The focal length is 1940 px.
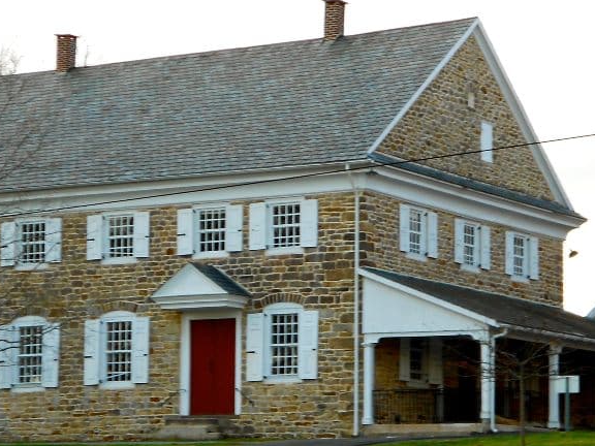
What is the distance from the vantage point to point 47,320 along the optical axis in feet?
143

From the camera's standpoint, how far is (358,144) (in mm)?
39891

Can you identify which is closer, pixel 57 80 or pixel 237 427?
pixel 237 427

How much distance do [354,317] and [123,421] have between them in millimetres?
6217

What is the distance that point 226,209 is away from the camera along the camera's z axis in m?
41.2

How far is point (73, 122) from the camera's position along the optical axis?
46572 millimetres

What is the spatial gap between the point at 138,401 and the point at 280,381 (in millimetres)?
3667

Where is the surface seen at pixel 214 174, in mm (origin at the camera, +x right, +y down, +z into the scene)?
(-1764, -1019, 41105)

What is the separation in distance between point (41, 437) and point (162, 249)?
5.23 m

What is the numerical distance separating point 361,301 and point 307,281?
4.47 feet

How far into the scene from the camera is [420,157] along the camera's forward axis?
41.7m

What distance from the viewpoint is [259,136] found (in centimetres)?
4201

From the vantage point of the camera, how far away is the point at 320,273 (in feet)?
130

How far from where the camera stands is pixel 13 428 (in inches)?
1725

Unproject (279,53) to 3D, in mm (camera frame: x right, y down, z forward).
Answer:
(-427, -4011, 45780)

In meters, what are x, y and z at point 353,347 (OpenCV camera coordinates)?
(1.13, 2.51, 39.08)

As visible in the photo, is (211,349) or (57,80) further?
(57,80)

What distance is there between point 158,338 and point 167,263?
1.62 metres

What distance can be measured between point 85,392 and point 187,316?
10.4ft

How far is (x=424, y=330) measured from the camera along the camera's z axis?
38421 mm
